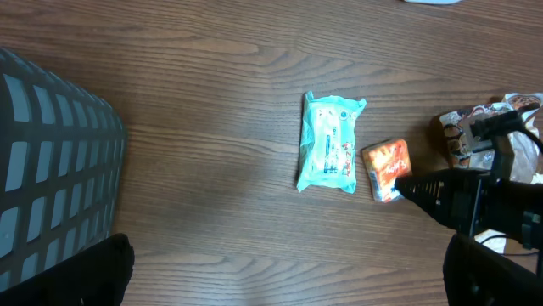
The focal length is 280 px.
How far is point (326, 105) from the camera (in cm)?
35.2
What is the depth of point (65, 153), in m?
0.186
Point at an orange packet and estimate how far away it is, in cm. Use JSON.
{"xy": [385, 156], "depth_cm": 36.1}
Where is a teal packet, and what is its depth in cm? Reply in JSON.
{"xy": [333, 111], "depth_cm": 35.3}
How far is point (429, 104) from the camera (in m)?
0.391
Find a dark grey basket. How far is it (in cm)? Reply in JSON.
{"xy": [63, 131], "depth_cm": 17.8}
